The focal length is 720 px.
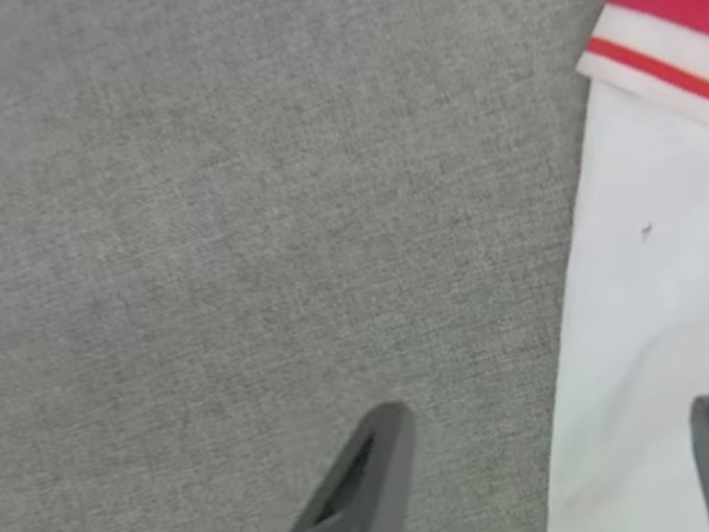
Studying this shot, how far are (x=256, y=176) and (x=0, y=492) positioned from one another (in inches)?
4.23

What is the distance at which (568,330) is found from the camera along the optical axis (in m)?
0.161

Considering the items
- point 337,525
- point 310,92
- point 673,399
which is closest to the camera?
point 337,525

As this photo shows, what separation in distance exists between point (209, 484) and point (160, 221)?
68 mm

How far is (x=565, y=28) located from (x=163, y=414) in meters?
0.139

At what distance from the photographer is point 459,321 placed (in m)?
0.172

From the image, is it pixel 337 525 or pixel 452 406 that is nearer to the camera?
pixel 337 525

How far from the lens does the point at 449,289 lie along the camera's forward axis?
174 mm

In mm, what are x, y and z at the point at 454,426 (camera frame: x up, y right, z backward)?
(-38, 23, -171)

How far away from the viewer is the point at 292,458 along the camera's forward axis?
185 mm

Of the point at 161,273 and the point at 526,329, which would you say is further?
the point at 161,273

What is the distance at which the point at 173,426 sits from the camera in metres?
0.197

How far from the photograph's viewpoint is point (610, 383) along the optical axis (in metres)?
0.156

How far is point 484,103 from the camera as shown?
0.573 feet

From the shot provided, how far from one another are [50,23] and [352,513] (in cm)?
18.6

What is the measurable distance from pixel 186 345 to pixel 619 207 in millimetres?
114

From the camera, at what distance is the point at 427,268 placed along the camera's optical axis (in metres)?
0.176

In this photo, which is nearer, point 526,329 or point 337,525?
point 337,525

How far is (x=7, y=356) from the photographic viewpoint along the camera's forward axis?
21.7 cm

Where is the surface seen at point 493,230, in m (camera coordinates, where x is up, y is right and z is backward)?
(0.009, 0.033, -0.171)

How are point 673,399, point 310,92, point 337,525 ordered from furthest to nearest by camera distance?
point 310,92 > point 673,399 > point 337,525

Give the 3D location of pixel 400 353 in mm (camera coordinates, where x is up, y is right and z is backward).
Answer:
(-21, 11, -177)

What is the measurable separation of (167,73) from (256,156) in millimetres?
35
